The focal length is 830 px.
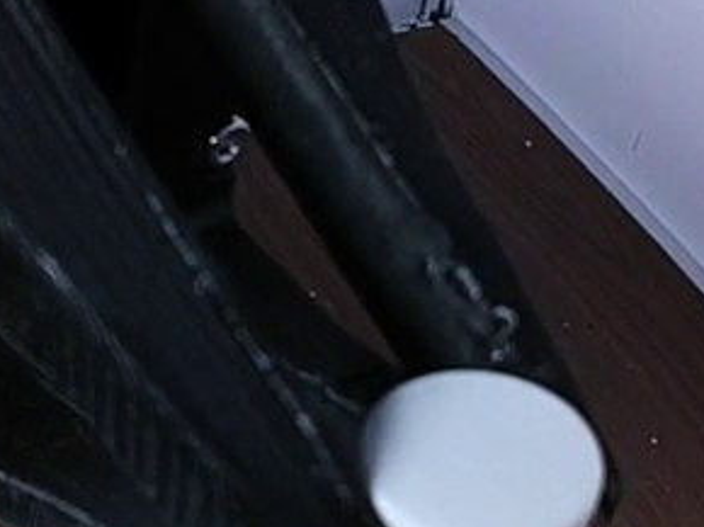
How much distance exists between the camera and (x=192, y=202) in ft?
0.33

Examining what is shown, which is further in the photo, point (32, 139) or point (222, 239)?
point (222, 239)

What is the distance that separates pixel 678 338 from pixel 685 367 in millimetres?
27

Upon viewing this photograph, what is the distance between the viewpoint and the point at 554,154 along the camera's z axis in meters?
0.73

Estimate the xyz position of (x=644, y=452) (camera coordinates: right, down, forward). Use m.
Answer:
(0.201, 0.130, 0.534)

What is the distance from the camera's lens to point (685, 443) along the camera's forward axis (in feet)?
1.77

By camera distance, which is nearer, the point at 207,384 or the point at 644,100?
the point at 207,384

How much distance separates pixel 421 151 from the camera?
62 mm

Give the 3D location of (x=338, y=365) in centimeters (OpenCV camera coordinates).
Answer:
(-0.1, 1.0, 7.8)

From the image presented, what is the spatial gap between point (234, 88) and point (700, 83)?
0.64 meters

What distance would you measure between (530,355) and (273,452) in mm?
22

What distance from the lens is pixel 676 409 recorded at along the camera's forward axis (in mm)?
558

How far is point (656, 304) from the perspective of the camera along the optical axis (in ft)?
2.04

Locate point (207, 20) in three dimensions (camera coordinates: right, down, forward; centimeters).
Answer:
(-1.2, -2.0, 6.4)

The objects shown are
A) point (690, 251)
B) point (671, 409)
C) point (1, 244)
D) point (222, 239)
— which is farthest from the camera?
point (690, 251)

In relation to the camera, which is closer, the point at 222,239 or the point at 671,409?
the point at 222,239

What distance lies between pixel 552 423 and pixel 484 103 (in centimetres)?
74.7

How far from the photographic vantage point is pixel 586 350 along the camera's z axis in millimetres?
587

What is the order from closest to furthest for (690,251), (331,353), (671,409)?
(331,353) < (671,409) < (690,251)

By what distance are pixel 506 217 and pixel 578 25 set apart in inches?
8.27

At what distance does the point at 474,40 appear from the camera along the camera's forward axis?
857 mm

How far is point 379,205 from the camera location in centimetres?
6.0
